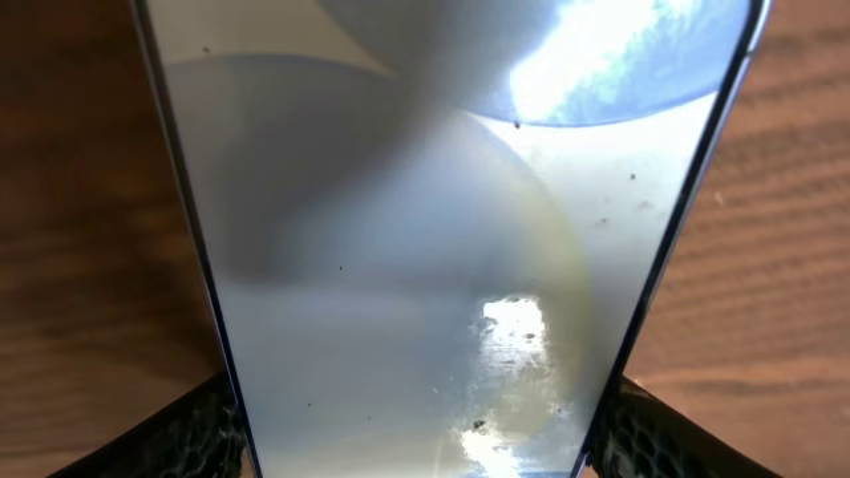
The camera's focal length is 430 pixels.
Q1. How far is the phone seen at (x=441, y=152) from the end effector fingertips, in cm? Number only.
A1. 5.9

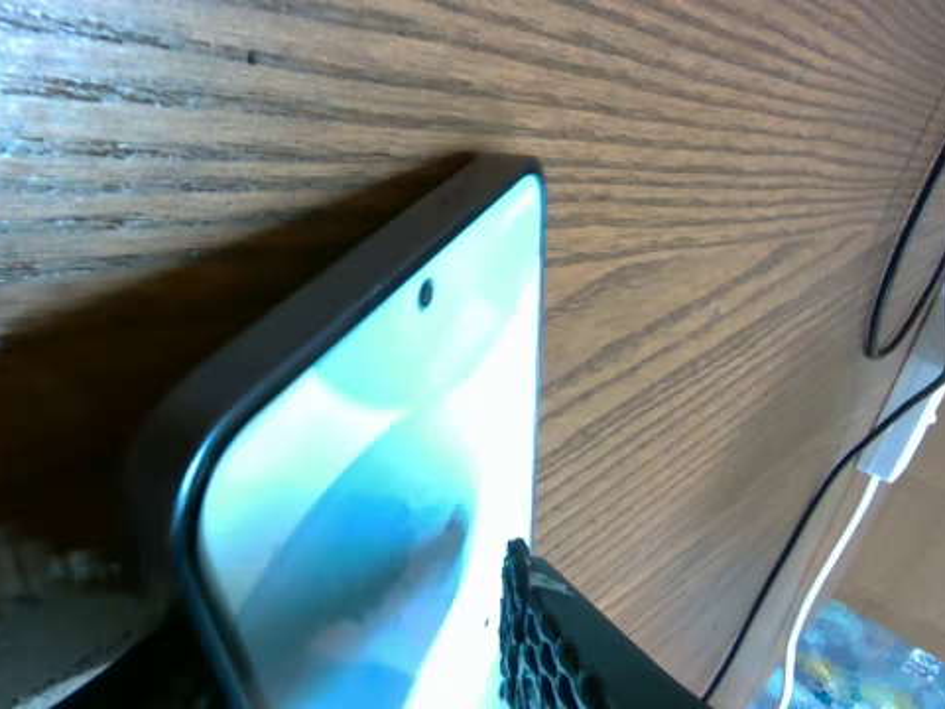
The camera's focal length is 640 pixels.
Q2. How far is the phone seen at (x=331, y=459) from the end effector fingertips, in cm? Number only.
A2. 3.3

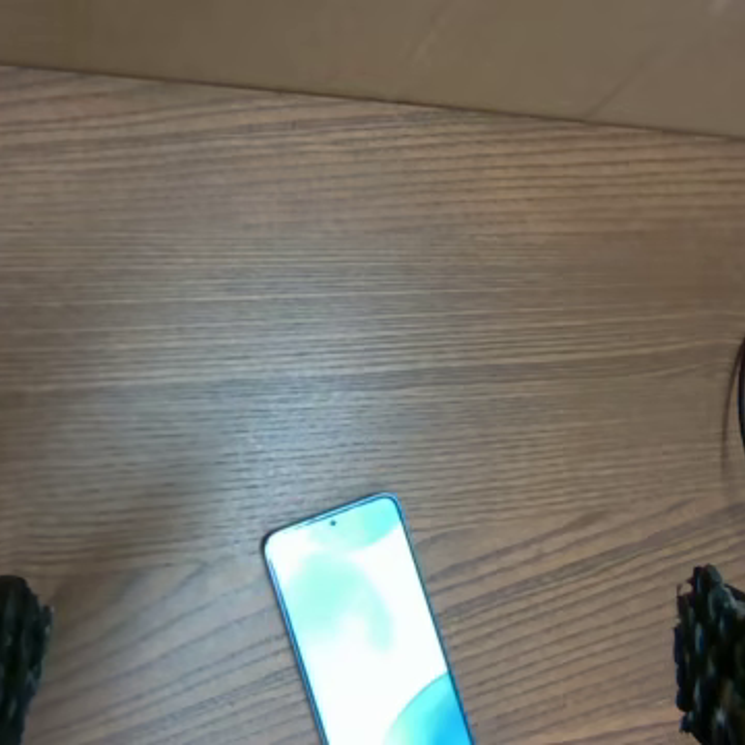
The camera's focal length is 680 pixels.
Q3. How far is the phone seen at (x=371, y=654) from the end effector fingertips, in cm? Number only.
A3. 27.4

